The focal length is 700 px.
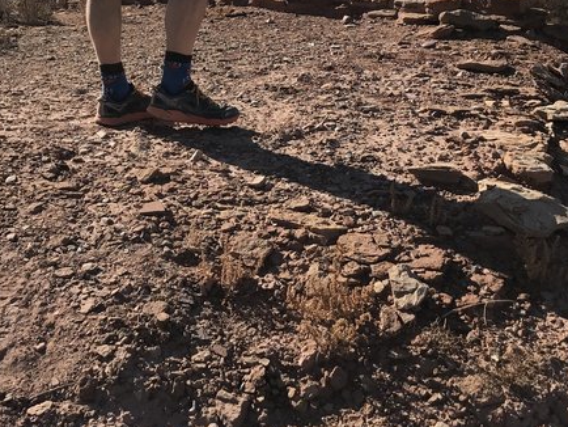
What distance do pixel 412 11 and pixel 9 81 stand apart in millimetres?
3015

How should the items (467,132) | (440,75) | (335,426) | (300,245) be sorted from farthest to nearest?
(440,75), (467,132), (300,245), (335,426)

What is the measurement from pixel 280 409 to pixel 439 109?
6.25 feet

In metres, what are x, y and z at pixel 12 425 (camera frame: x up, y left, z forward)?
(-0.51, 0.67, 1.75)

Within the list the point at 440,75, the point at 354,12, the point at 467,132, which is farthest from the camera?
the point at 354,12

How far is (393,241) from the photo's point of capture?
2279 mm

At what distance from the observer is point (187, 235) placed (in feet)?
7.53

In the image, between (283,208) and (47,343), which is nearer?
(47,343)

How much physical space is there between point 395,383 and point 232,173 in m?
1.08

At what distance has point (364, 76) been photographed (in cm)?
386

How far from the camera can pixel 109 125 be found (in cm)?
303

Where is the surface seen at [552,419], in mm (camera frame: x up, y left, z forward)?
(-522, -687, 1865)

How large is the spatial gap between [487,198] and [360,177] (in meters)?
0.49

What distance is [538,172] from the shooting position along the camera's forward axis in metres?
2.56

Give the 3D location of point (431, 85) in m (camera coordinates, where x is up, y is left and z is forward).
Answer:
(0.68, -0.78, 3.68)

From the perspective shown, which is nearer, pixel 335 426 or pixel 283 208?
pixel 335 426

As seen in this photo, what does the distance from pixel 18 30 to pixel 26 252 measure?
354 cm

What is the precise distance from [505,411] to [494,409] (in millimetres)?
30

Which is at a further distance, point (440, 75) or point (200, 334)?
point (440, 75)

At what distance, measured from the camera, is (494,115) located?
3.26 meters

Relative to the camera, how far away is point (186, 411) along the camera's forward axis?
5.99ft

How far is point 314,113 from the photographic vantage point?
10.8 feet

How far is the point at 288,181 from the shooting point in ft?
8.57
